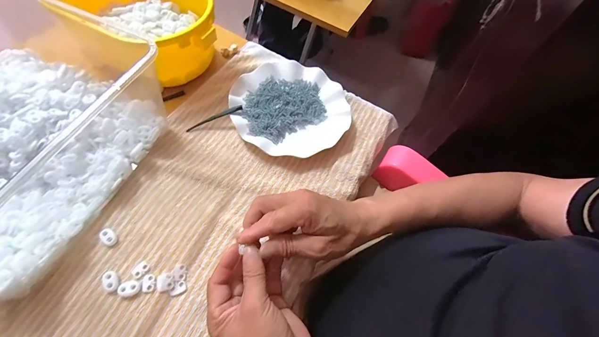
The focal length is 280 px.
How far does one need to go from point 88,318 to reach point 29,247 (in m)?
0.098

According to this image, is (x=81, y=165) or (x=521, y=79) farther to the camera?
(x=521, y=79)

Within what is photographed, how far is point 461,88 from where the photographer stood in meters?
1.484

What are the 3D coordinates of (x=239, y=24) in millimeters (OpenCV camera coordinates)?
(-276, -666, 1286)

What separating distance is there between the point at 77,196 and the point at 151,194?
0.082m

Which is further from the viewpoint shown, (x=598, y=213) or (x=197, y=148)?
(x=197, y=148)

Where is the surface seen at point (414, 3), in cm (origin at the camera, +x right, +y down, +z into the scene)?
(54.9, -79.0, 132.5)

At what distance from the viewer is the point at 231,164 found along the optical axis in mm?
399

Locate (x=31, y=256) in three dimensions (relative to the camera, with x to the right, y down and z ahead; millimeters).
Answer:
(-279, 92, 289)

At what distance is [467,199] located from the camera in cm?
34.2

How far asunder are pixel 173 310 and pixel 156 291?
2.9 cm

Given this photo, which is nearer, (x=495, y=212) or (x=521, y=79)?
(x=495, y=212)

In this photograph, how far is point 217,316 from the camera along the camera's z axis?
26.6 centimetres

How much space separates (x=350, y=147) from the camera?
1.410 feet

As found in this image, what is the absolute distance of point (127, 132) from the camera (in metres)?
0.369

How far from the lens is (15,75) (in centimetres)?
36.5

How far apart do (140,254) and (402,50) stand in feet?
4.787

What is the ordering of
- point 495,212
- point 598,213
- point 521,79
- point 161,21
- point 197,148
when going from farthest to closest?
1. point 521,79
2. point 161,21
3. point 197,148
4. point 495,212
5. point 598,213

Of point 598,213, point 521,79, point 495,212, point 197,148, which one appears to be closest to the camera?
point 598,213

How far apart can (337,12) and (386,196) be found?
47.1 centimetres

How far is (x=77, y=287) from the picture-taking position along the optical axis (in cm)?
31.2

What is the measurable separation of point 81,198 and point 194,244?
148 mm

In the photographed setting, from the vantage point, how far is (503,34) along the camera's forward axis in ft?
4.046
